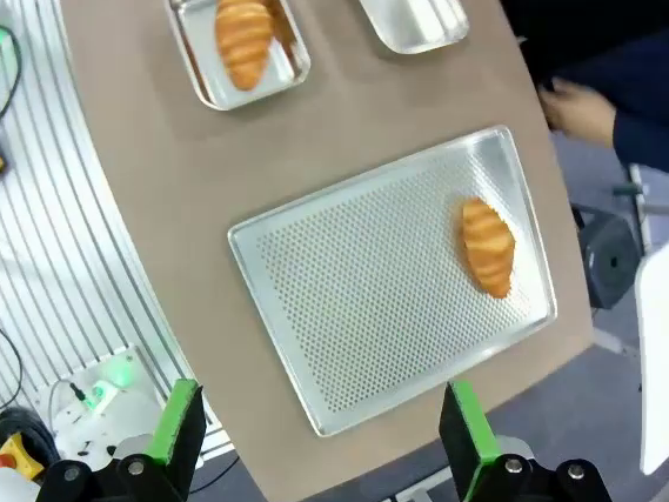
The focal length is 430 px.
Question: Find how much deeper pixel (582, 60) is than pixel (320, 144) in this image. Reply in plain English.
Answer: Depth-wise, pixel (582, 60) exceeds pixel (320, 144) by 8.9 cm.

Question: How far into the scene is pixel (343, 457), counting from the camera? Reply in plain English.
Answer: Looking through the camera, pixel (343, 457) is about 56.3 cm away.

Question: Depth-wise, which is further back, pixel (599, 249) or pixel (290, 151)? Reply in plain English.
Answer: Of pixel (599, 249) and pixel (290, 151), the one sitting further away is pixel (599, 249).

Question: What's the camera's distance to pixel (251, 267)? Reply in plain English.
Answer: Judging by eye, pixel (251, 267) is 50.7 cm from the camera.

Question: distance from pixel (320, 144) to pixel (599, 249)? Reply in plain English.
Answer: Straight-line distance, pixel (320, 144) to pixel (599, 249): 108.9 cm.

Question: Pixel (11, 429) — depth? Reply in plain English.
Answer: Pixel (11, 429) appears at a camera distance of 55.8 cm.

